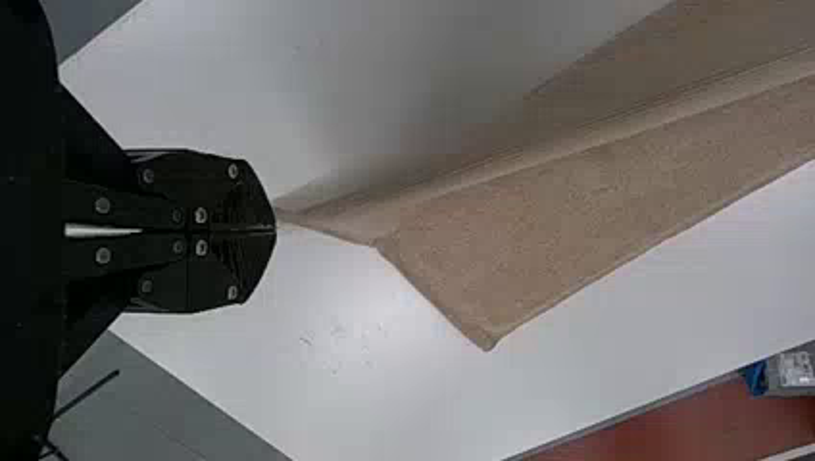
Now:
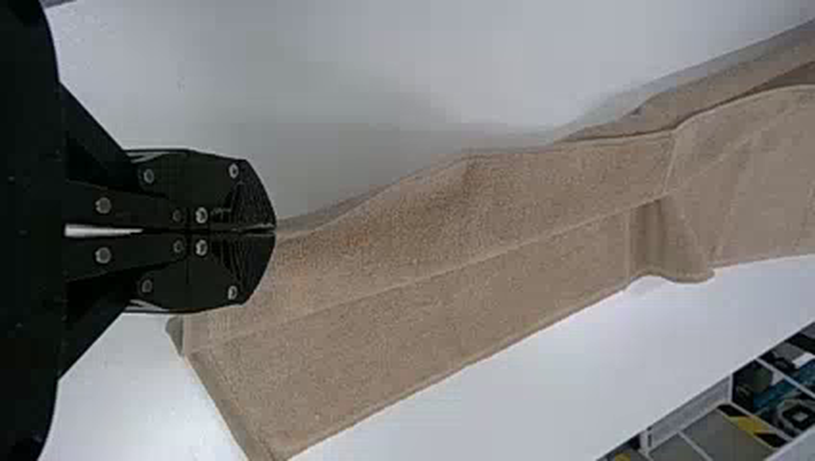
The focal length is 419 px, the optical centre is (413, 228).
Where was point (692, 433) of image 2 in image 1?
out of view
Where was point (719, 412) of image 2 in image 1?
out of view
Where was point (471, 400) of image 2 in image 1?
[725, 242]
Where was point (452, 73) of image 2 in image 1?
out of view
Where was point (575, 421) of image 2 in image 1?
out of view
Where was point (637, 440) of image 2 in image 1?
out of view
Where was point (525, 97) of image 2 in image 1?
out of view
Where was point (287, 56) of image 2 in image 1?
out of view
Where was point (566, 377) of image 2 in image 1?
out of view
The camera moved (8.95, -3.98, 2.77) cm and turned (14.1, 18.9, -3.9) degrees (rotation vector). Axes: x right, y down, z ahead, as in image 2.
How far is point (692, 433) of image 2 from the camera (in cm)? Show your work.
Match in image 1: out of view, so can't triangulate
Depth by eye ≈ 201.9 cm
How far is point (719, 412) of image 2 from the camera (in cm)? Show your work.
Match in image 1: out of view, so can't triangulate
Depth by eye ≈ 207.3 cm
